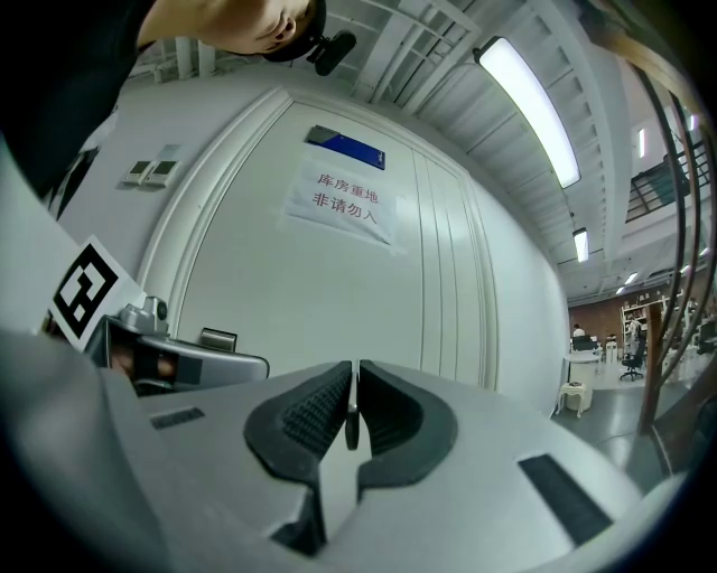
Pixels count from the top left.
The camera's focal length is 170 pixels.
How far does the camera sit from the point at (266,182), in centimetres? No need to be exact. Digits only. 37
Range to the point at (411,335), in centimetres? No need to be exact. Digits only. 43
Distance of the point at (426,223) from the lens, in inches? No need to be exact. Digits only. 22
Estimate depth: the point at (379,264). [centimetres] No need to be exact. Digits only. 44
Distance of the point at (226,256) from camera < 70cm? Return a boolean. true
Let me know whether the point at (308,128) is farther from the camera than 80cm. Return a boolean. false
